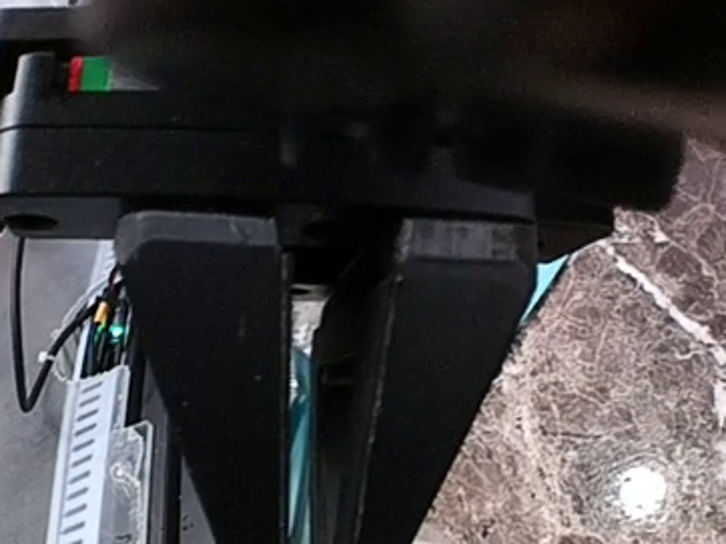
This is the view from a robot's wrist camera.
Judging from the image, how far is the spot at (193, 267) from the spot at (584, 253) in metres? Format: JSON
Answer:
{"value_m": 0.274}
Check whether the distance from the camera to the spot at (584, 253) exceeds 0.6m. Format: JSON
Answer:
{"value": false}
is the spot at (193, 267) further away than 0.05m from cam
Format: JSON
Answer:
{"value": true}
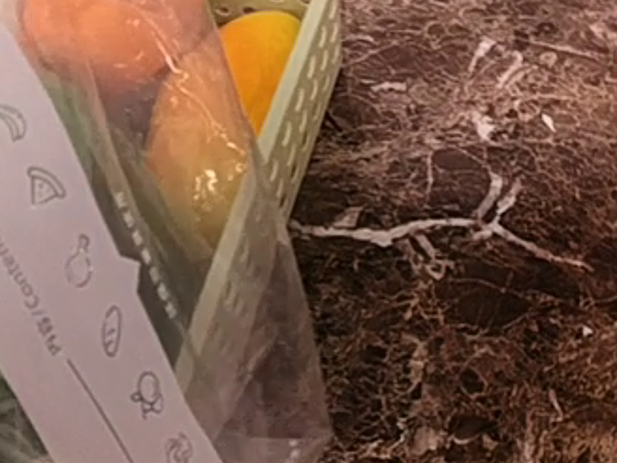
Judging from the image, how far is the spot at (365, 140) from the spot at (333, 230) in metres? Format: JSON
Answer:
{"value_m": 0.045}
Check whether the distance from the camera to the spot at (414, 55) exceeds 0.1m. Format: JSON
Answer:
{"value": true}
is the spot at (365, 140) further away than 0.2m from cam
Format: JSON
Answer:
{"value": true}
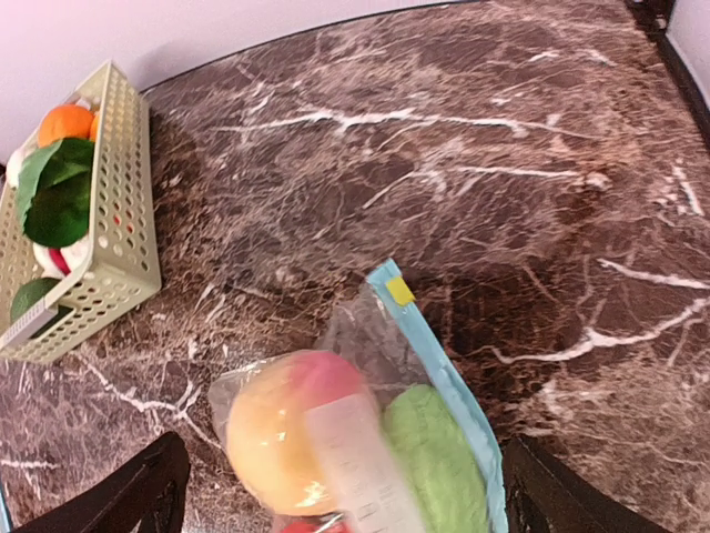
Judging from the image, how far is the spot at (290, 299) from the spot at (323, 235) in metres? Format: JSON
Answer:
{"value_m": 0.048}
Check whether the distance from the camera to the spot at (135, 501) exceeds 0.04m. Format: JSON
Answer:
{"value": true}
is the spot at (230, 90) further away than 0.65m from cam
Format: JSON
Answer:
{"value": false}
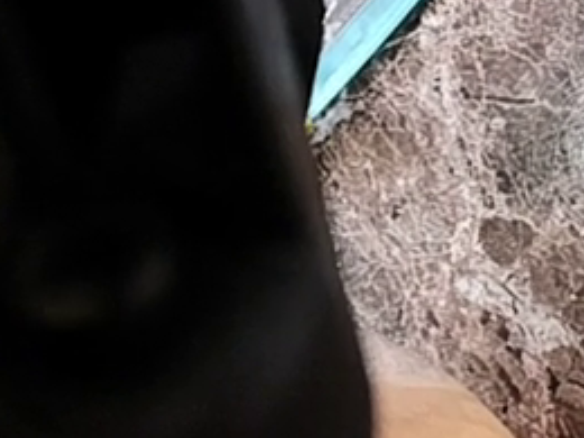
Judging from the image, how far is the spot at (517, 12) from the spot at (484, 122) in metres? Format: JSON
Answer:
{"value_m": 0.045}
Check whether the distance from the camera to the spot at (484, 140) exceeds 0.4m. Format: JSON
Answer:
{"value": false}
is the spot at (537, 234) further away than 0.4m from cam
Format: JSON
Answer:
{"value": false}
